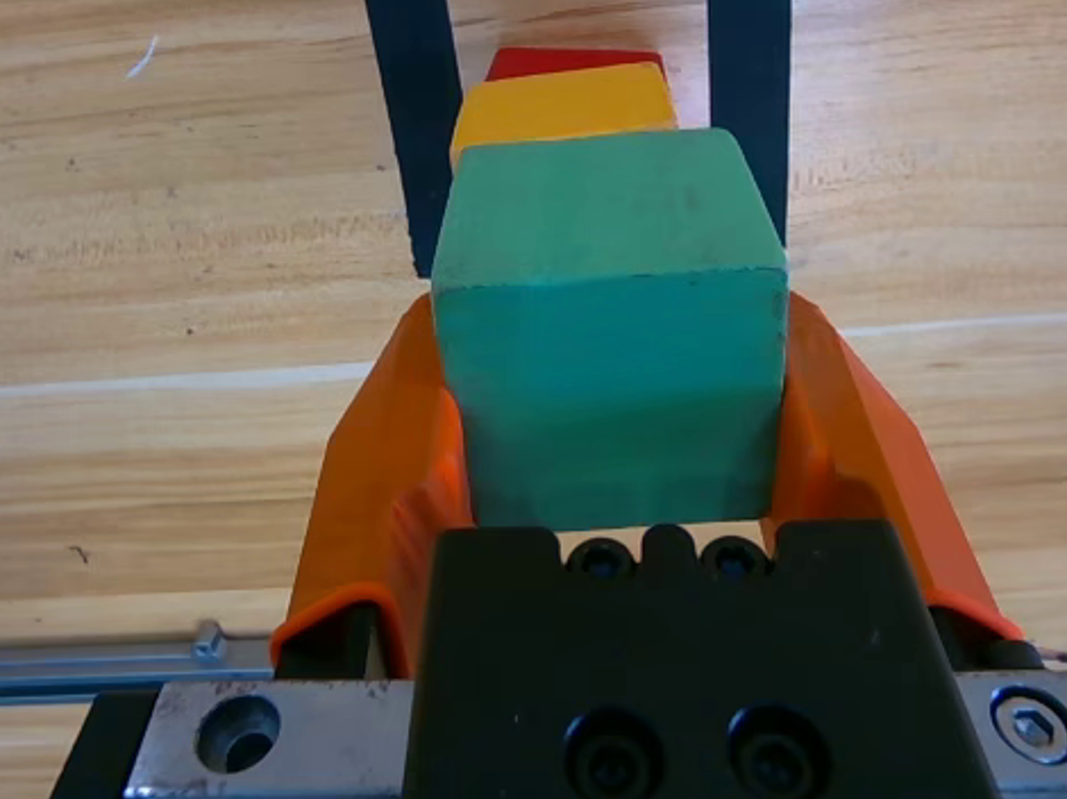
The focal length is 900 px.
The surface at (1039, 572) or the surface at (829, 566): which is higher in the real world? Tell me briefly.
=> The one that's higher is the surface at (829, 566).
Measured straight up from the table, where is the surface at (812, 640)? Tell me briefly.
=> Measured up from the table, the surface at (812, 640) is at 17.1 cm.
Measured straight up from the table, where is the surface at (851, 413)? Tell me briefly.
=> Relative to the table, the height of the surface at (851, 413) is 13.2 cm.
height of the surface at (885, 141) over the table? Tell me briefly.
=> Relative to the table, the height of the surface at (885, 141) is 0.0 cm.
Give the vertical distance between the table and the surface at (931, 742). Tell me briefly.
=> Measured up from the table, the surface at (931, 742) is at 18.0 cm.
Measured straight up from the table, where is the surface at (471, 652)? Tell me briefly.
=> Measured up from the table, the surface at (471, 652) is at 17.3 cm.
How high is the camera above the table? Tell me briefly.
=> The lens's height over the table is 22.0 cm.
